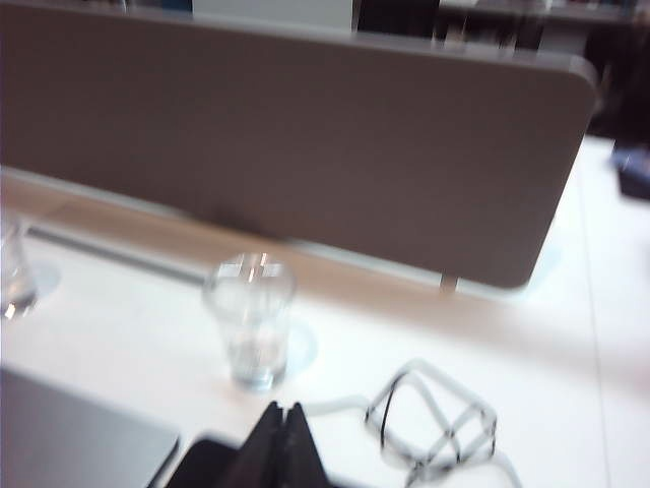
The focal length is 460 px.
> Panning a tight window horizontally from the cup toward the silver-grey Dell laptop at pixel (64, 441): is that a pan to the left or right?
Left.
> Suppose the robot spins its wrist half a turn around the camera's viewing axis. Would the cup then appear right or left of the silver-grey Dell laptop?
Left.
